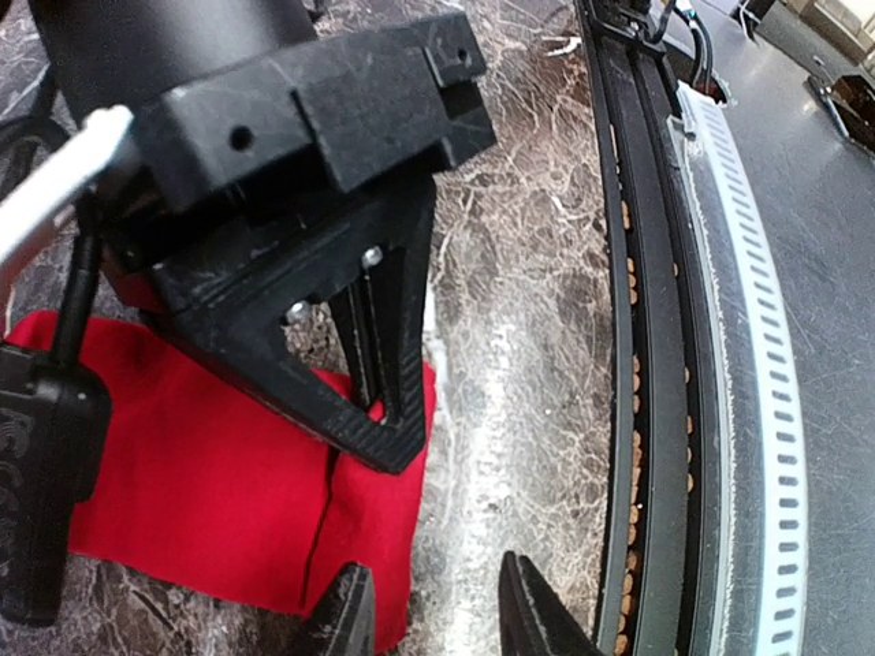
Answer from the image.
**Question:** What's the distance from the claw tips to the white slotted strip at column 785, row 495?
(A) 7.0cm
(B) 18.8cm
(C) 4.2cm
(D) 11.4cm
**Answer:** (B)

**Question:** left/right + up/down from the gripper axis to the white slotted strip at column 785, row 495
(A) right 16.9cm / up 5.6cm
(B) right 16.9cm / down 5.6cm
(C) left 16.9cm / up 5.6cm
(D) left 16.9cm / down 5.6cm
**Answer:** (B)

